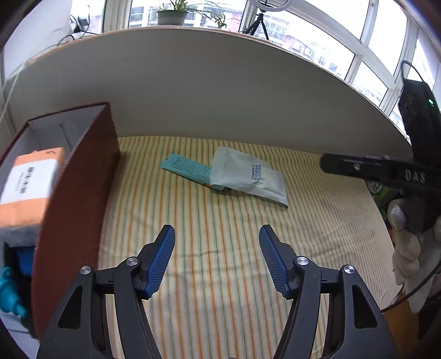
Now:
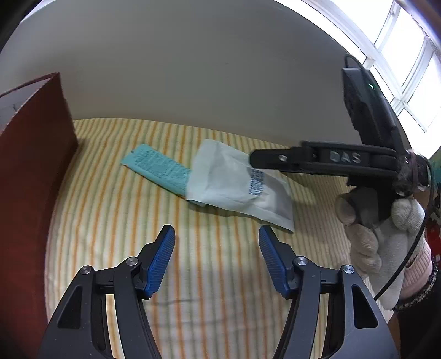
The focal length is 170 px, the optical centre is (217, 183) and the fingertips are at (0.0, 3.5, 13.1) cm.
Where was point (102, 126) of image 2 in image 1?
[139, 142]
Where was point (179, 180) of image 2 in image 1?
[203, 174]
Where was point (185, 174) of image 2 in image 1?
[207, 170]
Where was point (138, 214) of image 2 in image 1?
[177, 198]
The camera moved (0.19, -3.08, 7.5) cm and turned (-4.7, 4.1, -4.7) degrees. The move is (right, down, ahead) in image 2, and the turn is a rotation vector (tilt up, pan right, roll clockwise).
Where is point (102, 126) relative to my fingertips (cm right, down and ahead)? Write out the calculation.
In image 1: (139, 142)
Lens distortion: too large to triangulate
Depth by eye ≈ 17.4 cm
Right of the camera ≈ -14.8 cm
Down from the camera ≈ -7.3 cm
From the fingertips = (right, down, depth) - fingertips = (-14.8, -7.3, 17.4) - (0.0, 3.5, 13.1) = (-14.8, -10.8, 4.3) cm
Between the fingers? no
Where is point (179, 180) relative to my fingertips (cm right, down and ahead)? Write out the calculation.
In image 1: (203, 174)
Lens distortion: small
Without the rotation = (203, 174) rotated by (4.7, -4.1, 4.7) degrees = (192, 158)
Disparity in y = 158 - 180 = -22 px
Pixels from centre = 158 - 183 = -25 px
Depth = (focal length * move down - pixels from centre * move ahead) / disparity = (170 * (-3.08) - (-25) * 7.5) / (-22) = (-523.6 - (-187.5)) / (-22) = -336.1 / (-22) = 15.3 cm
Right of the camera = (x - centre x) * depth / focal length = (179 - 217) * 15.3 / 170 = -3.4 cm
Down from the camera = (y - centre y) * depth / focal length = (180 - 183) * 15.3 / 170 = -0.3 cm
From the fingertips = (right, down, depth) - fingertips = (-3.4, -0.3, 15.3) - (0.0, 3.5, 13.1) = (-3.4, -3.8, 2.2) cm
Between the fingers? no
